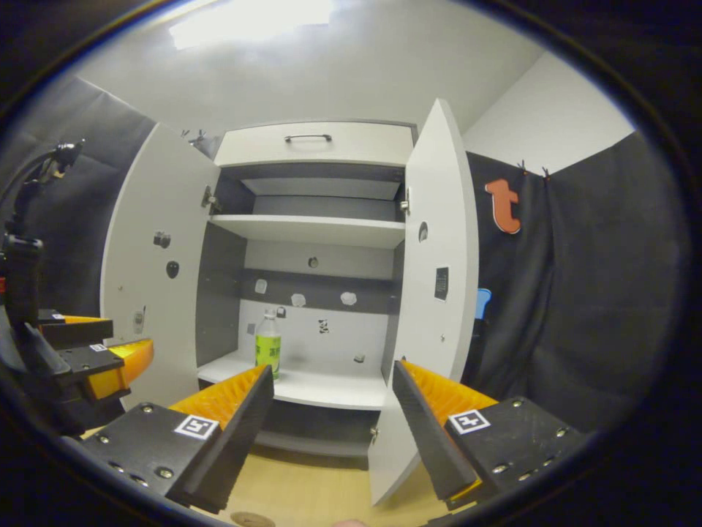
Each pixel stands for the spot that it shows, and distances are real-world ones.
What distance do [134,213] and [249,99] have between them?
1.90 metres

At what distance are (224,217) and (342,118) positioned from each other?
0.43m

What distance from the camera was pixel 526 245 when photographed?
836 mm

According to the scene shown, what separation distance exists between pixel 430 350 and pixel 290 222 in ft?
1.32

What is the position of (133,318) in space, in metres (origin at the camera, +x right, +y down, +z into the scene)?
(-0.362, 0.104, 0.256)

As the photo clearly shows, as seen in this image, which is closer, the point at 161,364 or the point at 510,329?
the point at 161,364

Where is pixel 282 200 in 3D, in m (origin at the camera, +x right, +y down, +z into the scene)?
(-0.230, -0.247, 0.751)

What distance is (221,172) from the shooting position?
1.635 feet

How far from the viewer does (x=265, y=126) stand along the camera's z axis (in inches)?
20.33

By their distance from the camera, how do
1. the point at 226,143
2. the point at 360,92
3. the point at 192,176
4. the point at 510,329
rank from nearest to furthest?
the point at 192,176 → the point at 226,143 → the point at 510,329 → the point at 360,92

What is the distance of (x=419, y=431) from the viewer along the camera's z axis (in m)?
0.08

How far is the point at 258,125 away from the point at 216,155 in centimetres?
15.6

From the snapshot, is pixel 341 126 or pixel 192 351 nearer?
pixel 192 351

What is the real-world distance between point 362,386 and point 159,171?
735 millimetres

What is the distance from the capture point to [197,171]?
39.8 centimetres

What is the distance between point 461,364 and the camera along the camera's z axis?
0.639 feet

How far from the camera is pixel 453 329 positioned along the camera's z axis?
213 mm

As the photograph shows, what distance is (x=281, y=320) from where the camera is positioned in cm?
70.7

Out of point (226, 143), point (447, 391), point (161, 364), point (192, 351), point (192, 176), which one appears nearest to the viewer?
point (447, 391)

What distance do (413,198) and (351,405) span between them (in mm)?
521

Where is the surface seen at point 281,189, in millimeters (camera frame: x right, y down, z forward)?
(-216, -268, 691)

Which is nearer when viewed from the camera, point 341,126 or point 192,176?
point 192,176

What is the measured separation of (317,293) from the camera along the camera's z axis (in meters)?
0.71
